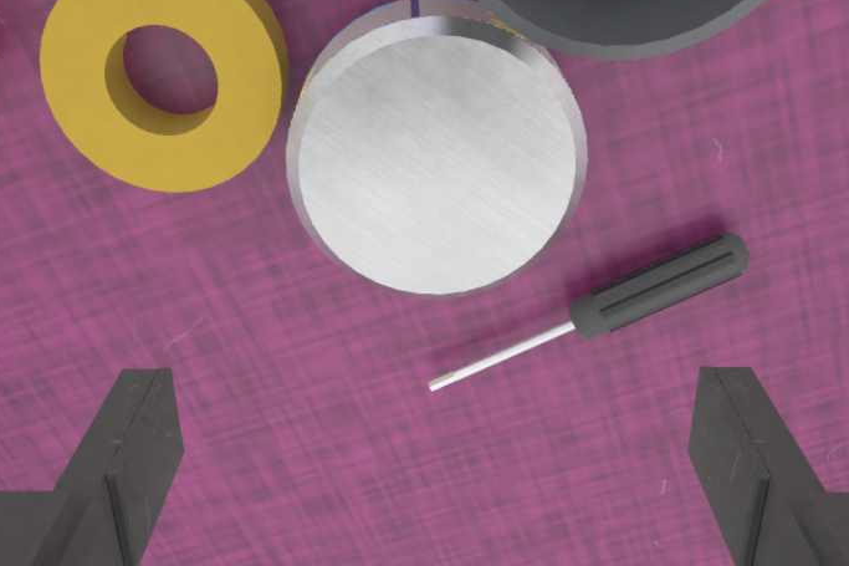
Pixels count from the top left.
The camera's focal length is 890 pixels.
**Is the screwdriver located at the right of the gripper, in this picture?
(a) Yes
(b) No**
(a)

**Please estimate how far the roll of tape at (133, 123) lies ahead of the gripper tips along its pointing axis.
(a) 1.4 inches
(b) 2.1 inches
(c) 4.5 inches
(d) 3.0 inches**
(c)

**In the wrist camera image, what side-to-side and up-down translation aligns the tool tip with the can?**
0.0 inches to the right; 0.6 inches up

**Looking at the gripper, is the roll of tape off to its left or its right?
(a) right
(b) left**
(b)

